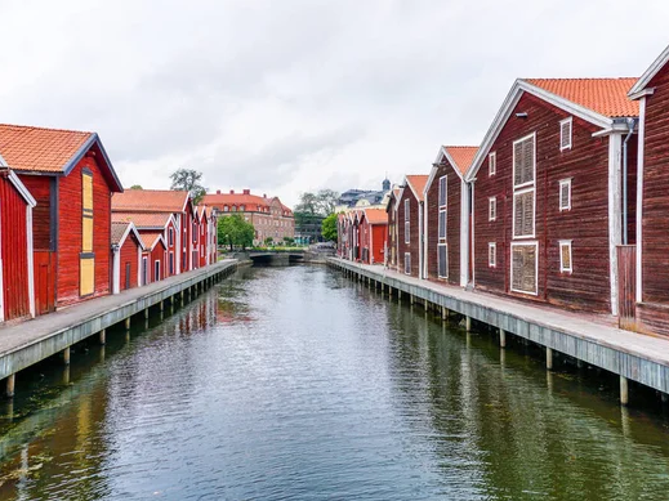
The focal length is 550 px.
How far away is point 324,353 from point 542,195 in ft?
34.7

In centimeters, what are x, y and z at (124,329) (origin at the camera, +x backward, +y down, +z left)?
(-2480, 353, 944)

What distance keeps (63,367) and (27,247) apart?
4.26 m

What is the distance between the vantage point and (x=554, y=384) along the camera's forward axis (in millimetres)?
15047

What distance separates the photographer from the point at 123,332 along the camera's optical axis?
24.0m

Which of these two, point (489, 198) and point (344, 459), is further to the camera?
point (489, 198)

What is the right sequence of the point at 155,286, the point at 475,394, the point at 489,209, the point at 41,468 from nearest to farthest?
the point at 41,468, the point at 475,394, the point at 489,209, the point at 155,286

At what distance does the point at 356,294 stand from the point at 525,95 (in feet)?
76.7

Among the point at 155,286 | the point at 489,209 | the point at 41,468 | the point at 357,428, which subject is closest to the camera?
the point at 41,468

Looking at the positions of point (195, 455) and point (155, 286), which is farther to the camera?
point (155, 286)

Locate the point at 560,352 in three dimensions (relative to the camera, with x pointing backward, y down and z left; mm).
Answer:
(-16524, 3087, -6841)

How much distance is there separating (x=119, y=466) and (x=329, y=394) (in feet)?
19.1

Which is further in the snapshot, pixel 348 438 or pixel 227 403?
pixel 227 403

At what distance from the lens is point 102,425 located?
39.0 ft

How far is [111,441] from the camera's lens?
1097cm

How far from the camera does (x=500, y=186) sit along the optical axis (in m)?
25.6

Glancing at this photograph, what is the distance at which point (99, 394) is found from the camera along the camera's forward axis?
14282 mm

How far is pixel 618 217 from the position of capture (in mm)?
16891

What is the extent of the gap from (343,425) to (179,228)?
37792mm

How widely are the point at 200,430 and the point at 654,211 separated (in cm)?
1244

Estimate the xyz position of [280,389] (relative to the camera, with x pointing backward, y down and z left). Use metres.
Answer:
(-14.86, 3.76, 1.46)

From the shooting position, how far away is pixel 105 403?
1349cm

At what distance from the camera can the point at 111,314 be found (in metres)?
20.9
